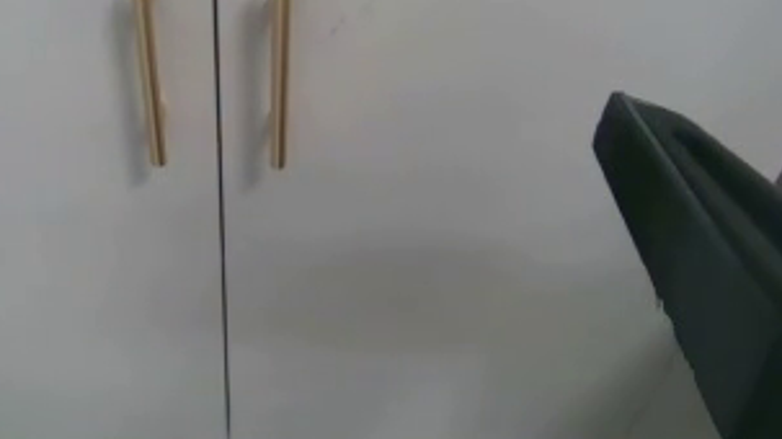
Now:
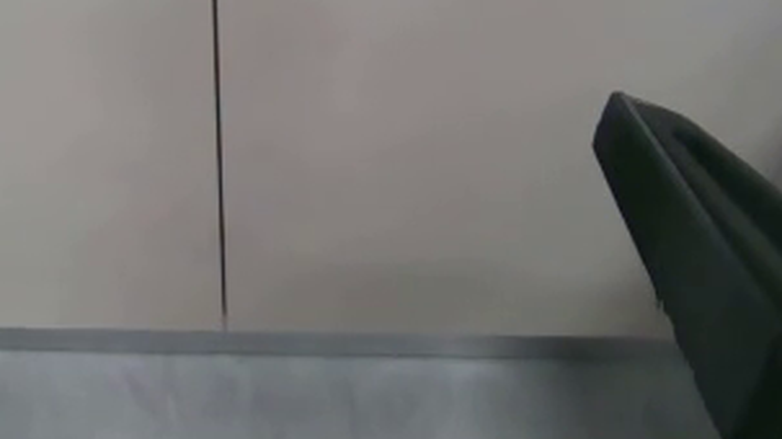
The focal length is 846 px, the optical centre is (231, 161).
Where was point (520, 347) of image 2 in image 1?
out of view
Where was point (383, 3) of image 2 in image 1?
[355, 243]
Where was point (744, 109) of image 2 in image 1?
[644, 315]
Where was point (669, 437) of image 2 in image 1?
out of view
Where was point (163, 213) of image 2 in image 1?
[179, 370]
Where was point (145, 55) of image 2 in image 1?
[167, 270]
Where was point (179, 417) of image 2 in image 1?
out of view
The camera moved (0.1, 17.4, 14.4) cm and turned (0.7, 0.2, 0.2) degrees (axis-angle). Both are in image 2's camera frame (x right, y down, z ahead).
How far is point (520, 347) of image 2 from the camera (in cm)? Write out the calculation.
Same point in image 1: out of view, so can't triangulate
Depth by eye ≈ 81.5 cm
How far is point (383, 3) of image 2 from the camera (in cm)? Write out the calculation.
Same point in image 1: (355, 243)
Lens distortion: small
With the camera's turn undone = (355, 243) rotated by (-0.7, -0.2, -0.2) degrees = (352, 253)
Shift in y = 253 - 3 = 250 px
Pixels from centre = 253 - 161 = 92 px
Depth = (focal length · move down - pixels from centre · move ahead) / shift = (846 · 17.4 - 92 · 14.4) / 250 = (14720.4 - 1324.8) / 250 = 13395.6 / 250 = 53.6 cm
